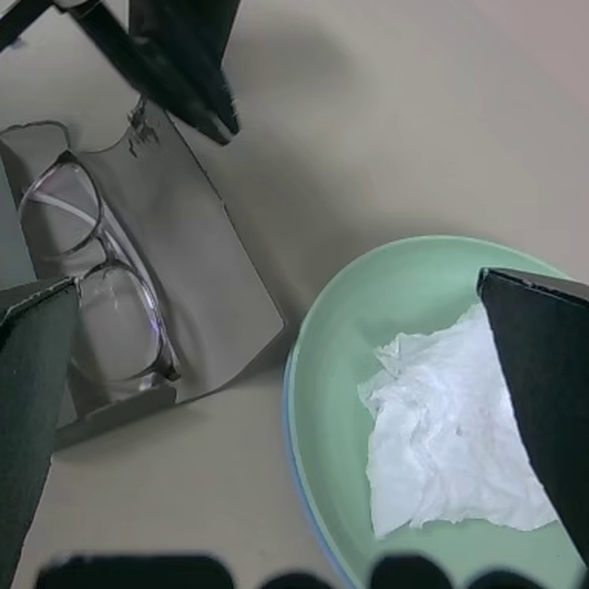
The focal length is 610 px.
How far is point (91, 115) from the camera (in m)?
0.352
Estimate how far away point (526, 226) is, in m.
0.368
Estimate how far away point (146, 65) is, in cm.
21.1
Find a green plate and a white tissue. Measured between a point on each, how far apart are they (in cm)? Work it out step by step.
Green plate: pixel (413, 284), depth ≈ 30.6 cm
White tissue: pixel (448, 459), depth ≈ 25.5 cm
Offset in the image plane ≈ 7.0 cm
Depth offset = 30.6 − 25.5 = 5.1 cm
Total distance = √(offset in the image plane² + depth offset²) = √(7.0² + 5.1²) = 8.7 cm
